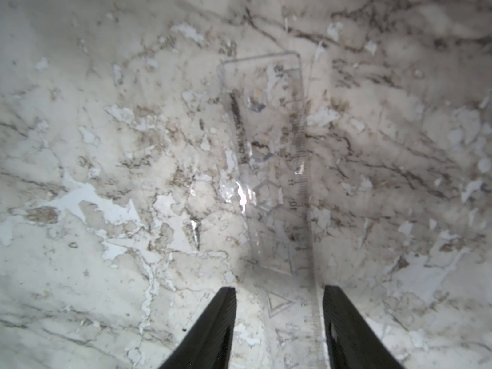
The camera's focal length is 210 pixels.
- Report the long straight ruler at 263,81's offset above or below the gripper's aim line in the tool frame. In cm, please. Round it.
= up 8
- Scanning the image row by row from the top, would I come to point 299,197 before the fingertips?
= yes
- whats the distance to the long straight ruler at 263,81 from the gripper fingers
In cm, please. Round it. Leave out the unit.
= 9
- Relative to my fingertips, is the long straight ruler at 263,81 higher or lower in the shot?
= higher
